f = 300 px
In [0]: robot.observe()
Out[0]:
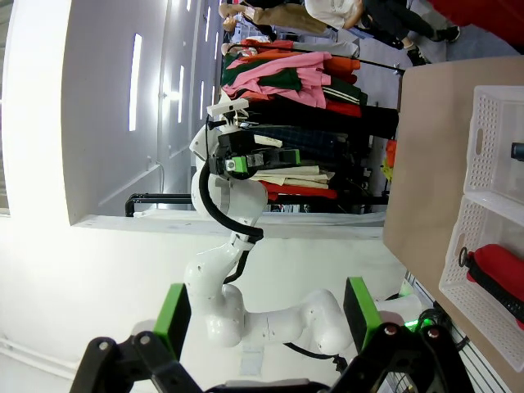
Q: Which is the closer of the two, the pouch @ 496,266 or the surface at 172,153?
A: The pouch @ 496,266
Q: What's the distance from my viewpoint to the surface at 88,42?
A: About 1.61 m
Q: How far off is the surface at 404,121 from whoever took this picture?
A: About 0.79 m
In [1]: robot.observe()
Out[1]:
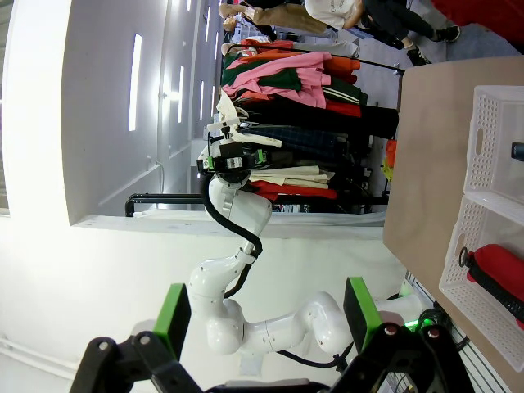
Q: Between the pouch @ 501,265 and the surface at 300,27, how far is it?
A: About 3.02 m
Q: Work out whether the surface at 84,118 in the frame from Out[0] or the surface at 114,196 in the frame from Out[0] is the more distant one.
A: The surface at 114,196 in the frame from Out[0]
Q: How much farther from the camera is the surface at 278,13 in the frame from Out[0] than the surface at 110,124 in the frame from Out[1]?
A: 0.42 m
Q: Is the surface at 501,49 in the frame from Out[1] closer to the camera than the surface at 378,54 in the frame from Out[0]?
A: Yes
